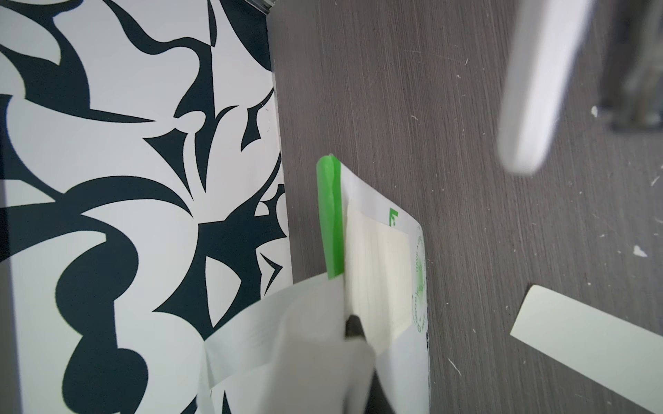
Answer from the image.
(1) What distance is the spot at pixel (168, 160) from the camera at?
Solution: 38.7 centimeters
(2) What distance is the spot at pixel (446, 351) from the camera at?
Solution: 33.3 centimeters
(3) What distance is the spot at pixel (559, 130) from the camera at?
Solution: 25.7 centimeters
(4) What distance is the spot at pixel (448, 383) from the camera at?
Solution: 33.3 centimeters
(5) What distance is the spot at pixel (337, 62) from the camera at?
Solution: 42.9 centimeters
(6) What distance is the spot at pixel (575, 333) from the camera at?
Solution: 25.4 centimeters
